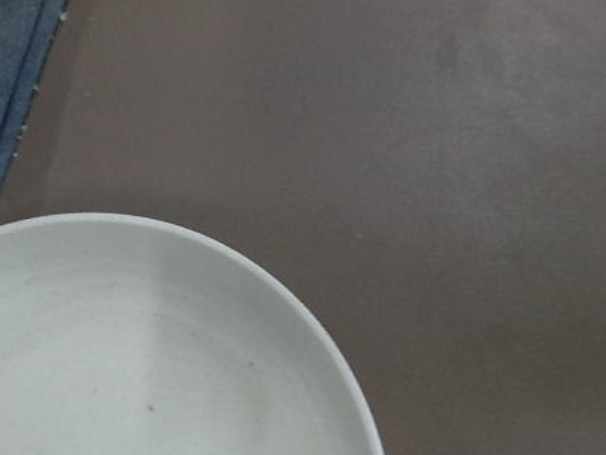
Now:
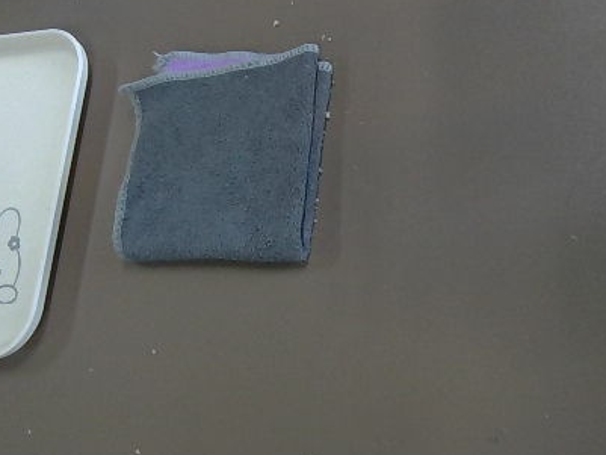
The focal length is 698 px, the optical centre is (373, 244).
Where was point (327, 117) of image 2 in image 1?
[60, 19]
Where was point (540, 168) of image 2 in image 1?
[331, 141]
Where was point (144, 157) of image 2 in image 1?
out of view
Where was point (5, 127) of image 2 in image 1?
out of view
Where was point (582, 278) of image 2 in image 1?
[359, 289]
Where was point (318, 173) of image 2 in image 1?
[31, 90]
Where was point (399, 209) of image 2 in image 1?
[137, 160]
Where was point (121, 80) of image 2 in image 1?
out of view
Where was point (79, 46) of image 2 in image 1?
out of view
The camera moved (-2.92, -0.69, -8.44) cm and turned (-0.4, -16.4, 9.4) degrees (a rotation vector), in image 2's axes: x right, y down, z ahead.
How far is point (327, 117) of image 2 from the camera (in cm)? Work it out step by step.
In image 1: (60, 19)
Lens distortion: small
Without the rotation = (60, 19) rotated by (0.4, 16.4, -9.4) degrees = (248, 67)
Parallax in x = 248 - 327 = -79 px
Pixels from centre = 248 - 373 = -125 px
Depth = (focal length * move right - pixels from centre * move ahead) / parallax = (698 * (-2.92) - (-125) * (-8.44)) / (-79) = (-2038.16 - 1055) / (-79) = -3093.16 / (-79) = 39.2 cm
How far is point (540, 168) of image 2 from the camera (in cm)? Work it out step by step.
In image 1: (331, 141)
Lens distortion: small
Without the rotation = (331, 141) rotated by (0.4, 16.4, -9.4) degrees = (515, 126)
Parallax in y = 126 - 168 = -42 px
Pixels from centre = 126 - 244 = -118 px
Depth = (focal length * move down - pixels from centre * move ahead) / parallax = (698 * (-0.69) - (-118) * (-8.44)) / (-42) = (-481.62 - 995.92) / (-42) = -1477.54 / (-42) = 35.2 cm
